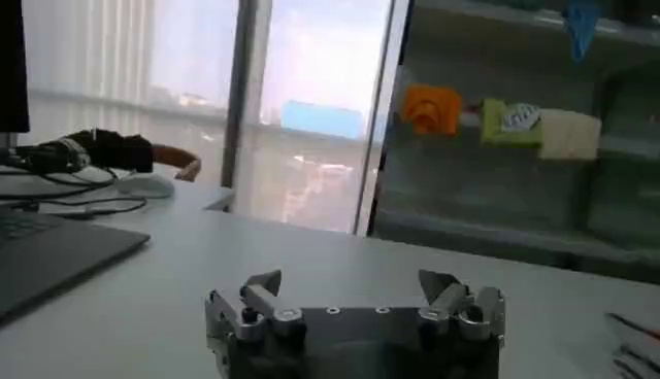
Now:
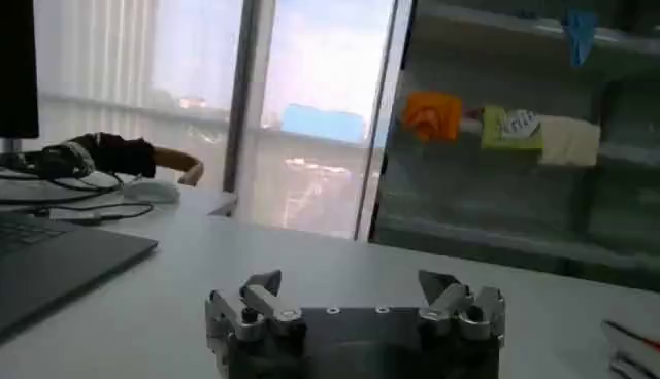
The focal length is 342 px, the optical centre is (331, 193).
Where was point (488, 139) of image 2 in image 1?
[488, 133]
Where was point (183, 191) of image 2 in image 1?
[178, 186]
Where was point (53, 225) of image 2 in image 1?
[41, 219]
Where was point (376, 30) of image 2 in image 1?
[375, 24]
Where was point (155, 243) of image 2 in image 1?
[147, 237]
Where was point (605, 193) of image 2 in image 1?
[606, 187]
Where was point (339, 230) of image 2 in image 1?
[338, 225]
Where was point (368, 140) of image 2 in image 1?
[367, 136]
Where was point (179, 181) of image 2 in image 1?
[176, 177]
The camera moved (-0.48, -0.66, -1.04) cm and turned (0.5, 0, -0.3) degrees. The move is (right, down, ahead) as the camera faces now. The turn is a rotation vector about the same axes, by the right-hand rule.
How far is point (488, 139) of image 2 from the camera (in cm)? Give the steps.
Same point in image 1: (488, 133)
Lens distortion: small
With the camera's turn undone = (488, 133) rotated by (-0.5, 0, 0.3) degrees = (488, 137)
Parallax in y = 137 − 139 = -2 px, too small to triangulate
Depth ≈ 109.6 cm
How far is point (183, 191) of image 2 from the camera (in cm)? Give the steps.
Same point in image 1: (178, 186)
Lens distortion: small
With the camera's turn undone = (178, 186) rotated by (-0.5, 0, 0.3) degrees = (178, 188)
Parallax in x = 178 − 183 = -5 px, too small to triangulate
Depth ≈ 76.3 cm
